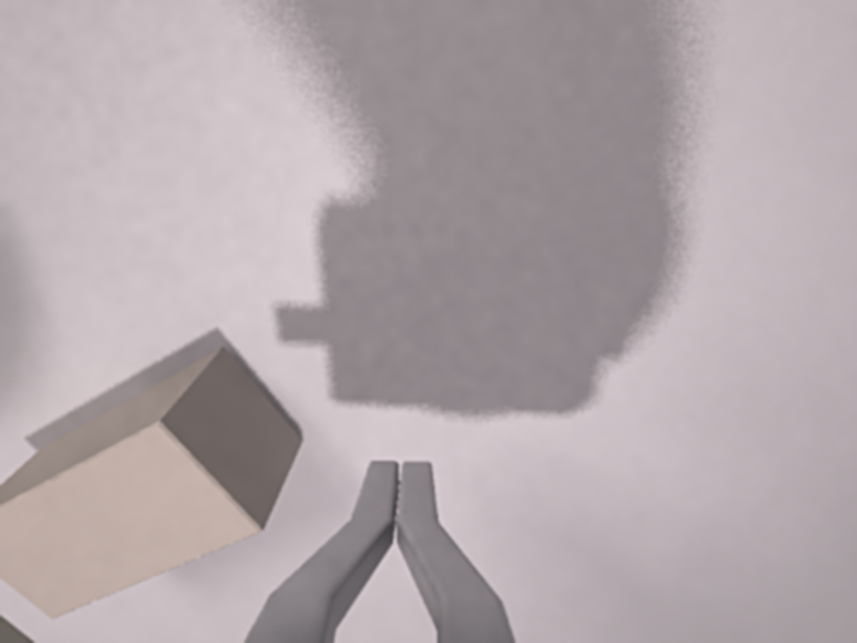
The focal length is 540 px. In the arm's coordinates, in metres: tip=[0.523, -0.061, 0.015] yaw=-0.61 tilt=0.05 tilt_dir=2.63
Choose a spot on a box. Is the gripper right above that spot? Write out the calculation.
Box: pixel (144, 488)
Spot straight below the gripper: (417, 377)
Error right in the picture ≈ -0.077 m
Error up in the picture ≈ -0.014 m
Picture right, in the arm's axes = (cos(yaw), sin(yaw)) = (cos(-0.61), sin(-0.61)) = (0.820, -0.573)
Picture up, in the arm's axes = (-sin(yaw), cos(yaw)) = (0.573, 0.820)
Move = error right * picture right + error up * picture up = -0.077 * (0.820, -0.573) + (-0.014) * (0.573, 0.820) = (-0.071, 0.033) m
Goal = tip + move = (0.523, -0.061) + (-0.071, 0.033) = (0.452, -0.028) m
Length of the move = sqrt((-0.071)^2 + 0.033^2) = 0.078 m
Lined up (within 0.02 m)? 0.078 >= 0.02, so no
